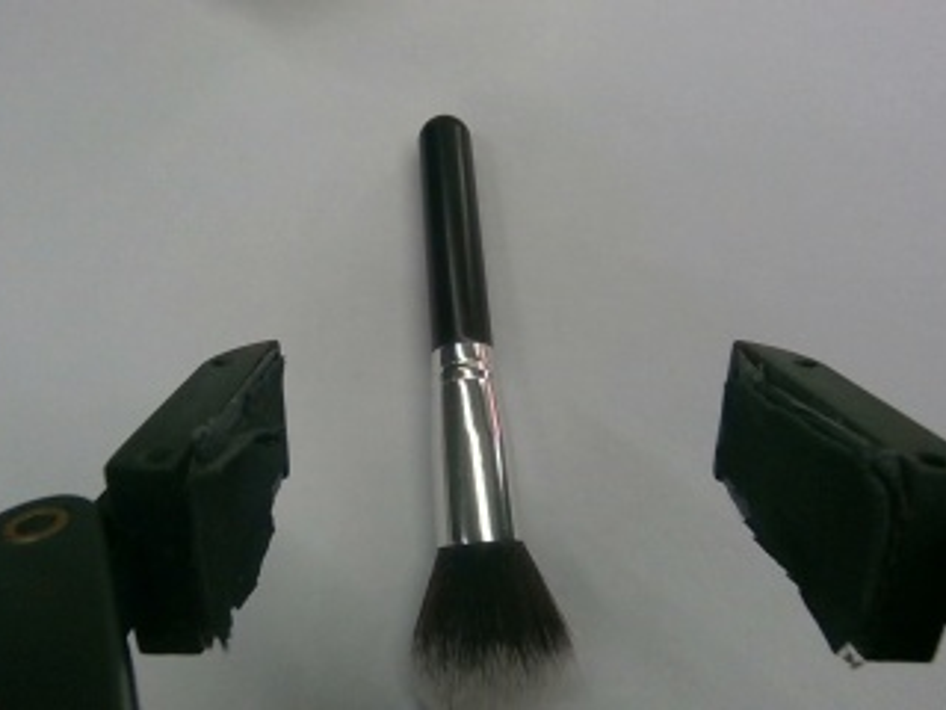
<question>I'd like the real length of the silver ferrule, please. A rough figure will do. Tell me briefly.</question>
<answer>Roughly 0.05 meters at its longest.</answer>
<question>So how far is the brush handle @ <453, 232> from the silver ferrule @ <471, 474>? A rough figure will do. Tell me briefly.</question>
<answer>Just about 0.07 meters.</answer>
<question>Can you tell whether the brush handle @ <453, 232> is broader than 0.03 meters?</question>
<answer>no</answer>
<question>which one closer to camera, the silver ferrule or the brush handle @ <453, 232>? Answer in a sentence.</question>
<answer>That would be the silver ferrule.</answer>
